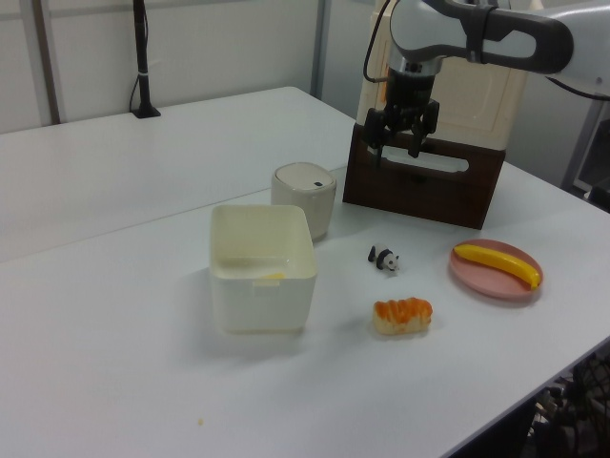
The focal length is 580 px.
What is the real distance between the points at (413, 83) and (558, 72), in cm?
29.2
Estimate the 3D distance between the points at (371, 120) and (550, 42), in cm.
35.7
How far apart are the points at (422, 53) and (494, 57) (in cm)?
10.5
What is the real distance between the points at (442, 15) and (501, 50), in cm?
9.3
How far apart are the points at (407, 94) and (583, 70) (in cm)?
32.4
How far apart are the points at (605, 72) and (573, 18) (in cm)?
7.0
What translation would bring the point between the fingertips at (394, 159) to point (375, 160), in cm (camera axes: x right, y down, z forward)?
-3.9, 0.6, -3.7
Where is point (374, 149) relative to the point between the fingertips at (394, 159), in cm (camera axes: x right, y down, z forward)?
-4.2, -1.2, -4.9
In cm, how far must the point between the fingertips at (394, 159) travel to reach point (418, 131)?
6.7
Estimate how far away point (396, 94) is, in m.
0.94
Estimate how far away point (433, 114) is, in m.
1.02
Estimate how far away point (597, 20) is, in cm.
63.0
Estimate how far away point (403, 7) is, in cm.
76.1
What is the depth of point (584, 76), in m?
0.65
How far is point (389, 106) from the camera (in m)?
0.96
